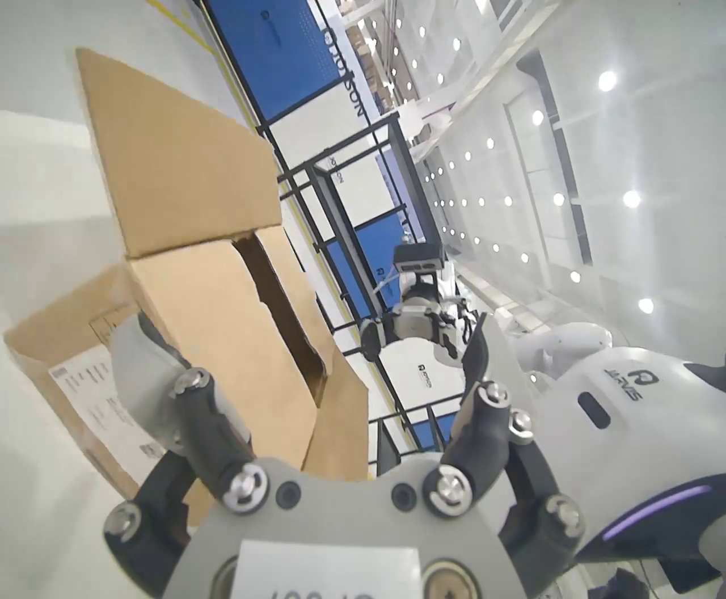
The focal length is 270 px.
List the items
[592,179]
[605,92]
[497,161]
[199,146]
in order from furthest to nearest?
[497,161], [592,179], [605,92], [199,146]

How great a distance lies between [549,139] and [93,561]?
242.54 inches

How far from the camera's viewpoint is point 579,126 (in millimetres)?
3749

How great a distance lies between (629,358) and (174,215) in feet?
2.009

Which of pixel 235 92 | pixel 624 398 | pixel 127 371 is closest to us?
pixel 127 371

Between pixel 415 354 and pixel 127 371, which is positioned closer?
pixel 127 371

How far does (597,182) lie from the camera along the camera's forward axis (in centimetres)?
381.1

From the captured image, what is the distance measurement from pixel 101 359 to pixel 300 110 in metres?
3.364

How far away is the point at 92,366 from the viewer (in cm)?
18.6

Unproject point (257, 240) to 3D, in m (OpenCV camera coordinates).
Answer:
(-0.113, -0.081, 0.344)

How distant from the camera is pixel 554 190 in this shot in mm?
4516

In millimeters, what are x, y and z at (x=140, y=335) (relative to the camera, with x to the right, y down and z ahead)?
(-65, 10, 84)

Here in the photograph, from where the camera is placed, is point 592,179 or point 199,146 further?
point 592,179

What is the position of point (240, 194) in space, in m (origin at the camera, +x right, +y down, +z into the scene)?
(-0.119, -0.123, 0.300)

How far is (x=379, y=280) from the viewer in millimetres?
3311

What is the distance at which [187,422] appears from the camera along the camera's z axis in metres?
0.070

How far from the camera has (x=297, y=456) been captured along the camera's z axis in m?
0.255

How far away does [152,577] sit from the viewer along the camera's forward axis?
0.053 m

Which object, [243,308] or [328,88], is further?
[328,88]

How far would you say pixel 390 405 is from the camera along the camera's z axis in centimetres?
357.6

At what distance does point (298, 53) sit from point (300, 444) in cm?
356.8

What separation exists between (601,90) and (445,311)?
17.167ft

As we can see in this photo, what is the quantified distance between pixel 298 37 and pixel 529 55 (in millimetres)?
4000
